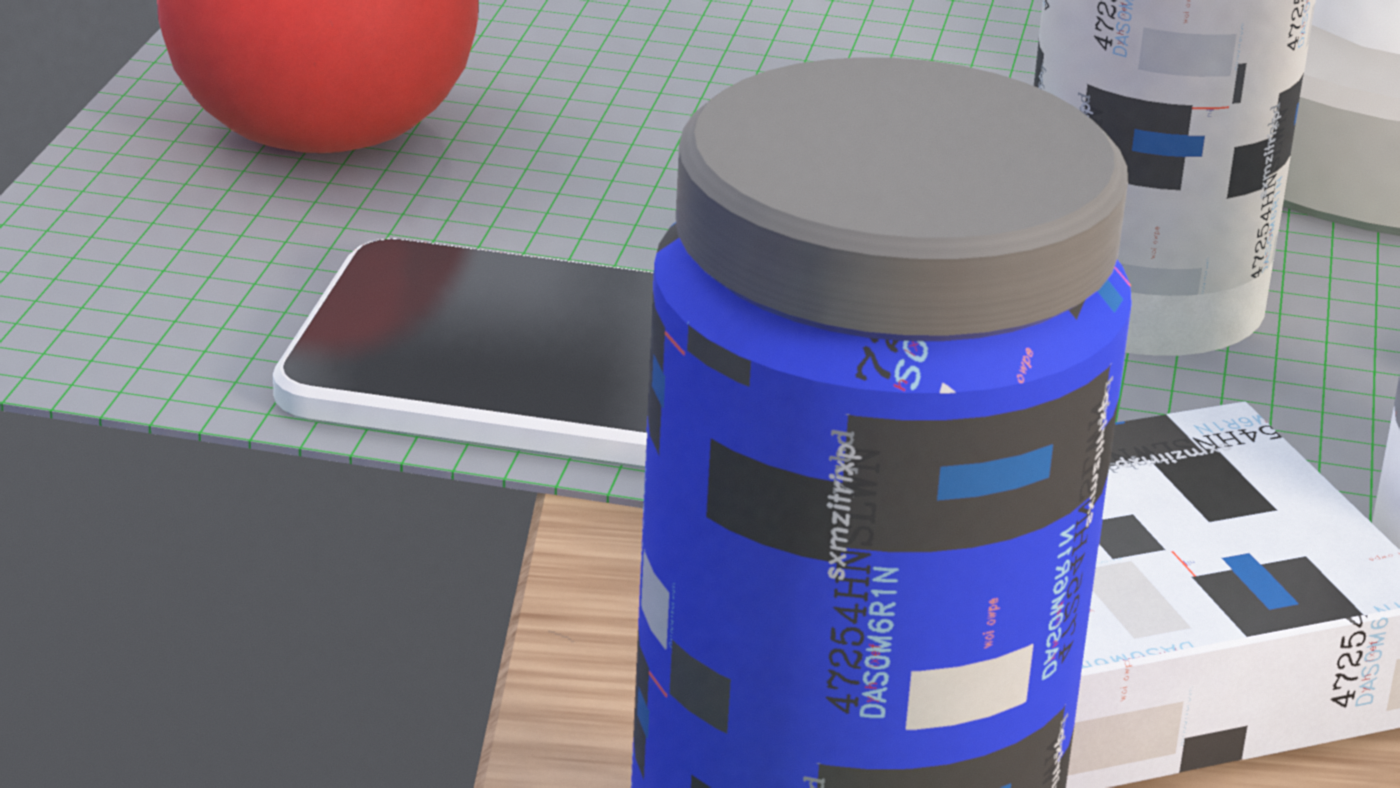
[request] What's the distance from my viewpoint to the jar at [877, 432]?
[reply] 38.7 cm from the camera.
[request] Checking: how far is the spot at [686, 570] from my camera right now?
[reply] Close to 41.4 cm.
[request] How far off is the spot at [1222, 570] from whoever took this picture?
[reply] The spot at [1222, 570] sits about 53.4 cm away.
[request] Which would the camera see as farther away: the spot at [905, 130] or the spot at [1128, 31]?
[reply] The spot at [1128, 31].
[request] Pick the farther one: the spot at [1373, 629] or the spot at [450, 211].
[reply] The spot at [450, 211] is the farther one.
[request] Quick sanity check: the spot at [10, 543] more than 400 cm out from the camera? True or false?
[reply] false
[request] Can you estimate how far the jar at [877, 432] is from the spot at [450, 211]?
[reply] Close to 33.0 cm.
